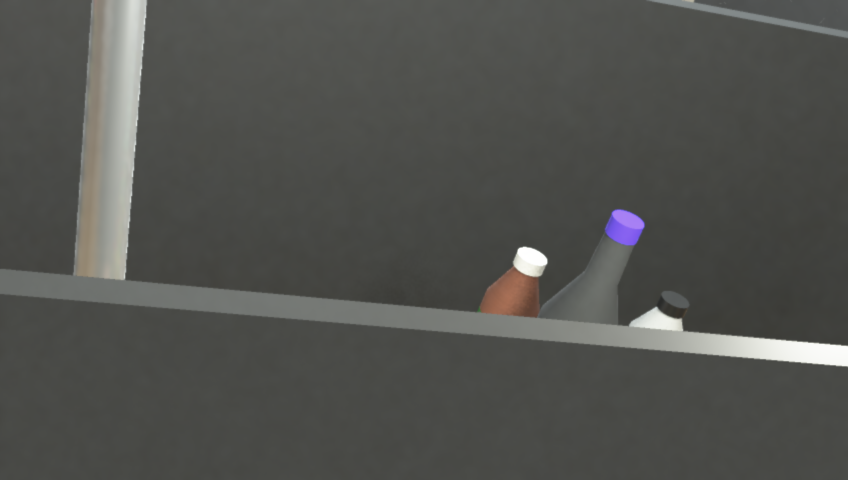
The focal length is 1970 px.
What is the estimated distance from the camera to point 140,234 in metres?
2.161

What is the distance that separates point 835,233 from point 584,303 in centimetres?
88.7

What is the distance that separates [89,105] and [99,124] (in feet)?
0.055

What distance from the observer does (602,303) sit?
175.2cm

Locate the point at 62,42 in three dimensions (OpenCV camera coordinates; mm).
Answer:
(-366, -200, 1993)

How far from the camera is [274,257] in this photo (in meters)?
2.245

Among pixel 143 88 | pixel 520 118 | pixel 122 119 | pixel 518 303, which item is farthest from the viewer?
pixel 520 118

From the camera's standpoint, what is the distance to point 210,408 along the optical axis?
0.943 meters

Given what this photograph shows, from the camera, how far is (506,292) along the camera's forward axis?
1.895m

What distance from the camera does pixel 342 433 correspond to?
98.3cm

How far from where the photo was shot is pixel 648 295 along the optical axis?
98.05 inches

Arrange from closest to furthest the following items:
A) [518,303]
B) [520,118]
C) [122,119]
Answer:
[122,119], [518,303], [520,118]

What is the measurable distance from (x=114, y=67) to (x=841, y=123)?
1186 millimetres

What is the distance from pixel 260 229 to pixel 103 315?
1.327 meters

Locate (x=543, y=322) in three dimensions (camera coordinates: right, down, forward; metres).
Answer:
(0.061, 0.042, 1.011)

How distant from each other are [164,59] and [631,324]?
0.554 m

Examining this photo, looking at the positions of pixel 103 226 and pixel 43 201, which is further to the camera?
pixel 43 201

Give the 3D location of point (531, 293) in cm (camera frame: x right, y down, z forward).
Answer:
(10.3, 5.2, 189.7)

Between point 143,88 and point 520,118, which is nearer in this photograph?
point 143,88

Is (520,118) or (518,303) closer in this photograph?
(518,303)

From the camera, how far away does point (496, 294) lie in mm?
1900

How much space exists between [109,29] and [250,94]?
0.597m

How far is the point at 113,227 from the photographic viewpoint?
158.5cm
